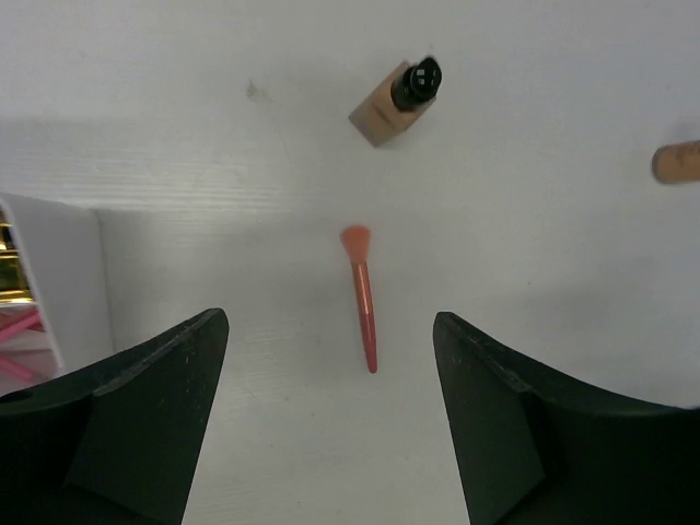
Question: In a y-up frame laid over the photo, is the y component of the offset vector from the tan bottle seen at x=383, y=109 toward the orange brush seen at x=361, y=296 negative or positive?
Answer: negative

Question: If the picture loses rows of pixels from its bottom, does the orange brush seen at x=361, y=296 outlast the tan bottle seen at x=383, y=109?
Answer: no

